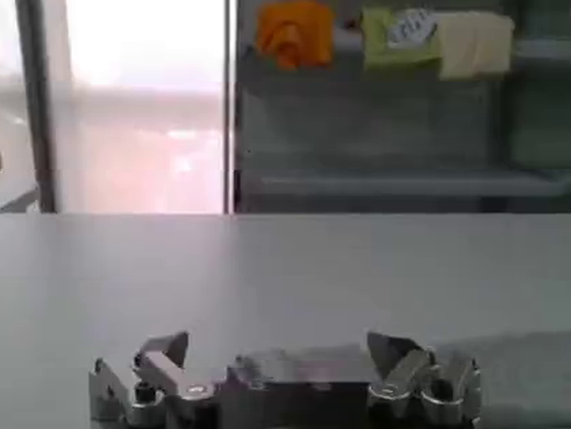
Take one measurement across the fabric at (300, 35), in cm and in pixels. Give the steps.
Physical size ≈ 17.9 cm
Opposite edges: (257, 35), (332, 35)
Size in pixels = 332 - 257 = 75 px
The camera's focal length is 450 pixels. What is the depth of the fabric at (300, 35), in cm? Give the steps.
Distance from the camera = focal length × physical size / size in pixels = 450 × 17.9 / 75 = 107.4 cm
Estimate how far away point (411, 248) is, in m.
0.52
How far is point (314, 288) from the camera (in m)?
0.41
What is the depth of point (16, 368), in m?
0.28
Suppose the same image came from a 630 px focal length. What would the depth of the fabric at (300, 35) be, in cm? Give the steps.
Distance from the camera = focal length × physical size / size in pixels = 630 × 17.9 / 75 = 150.4 cm
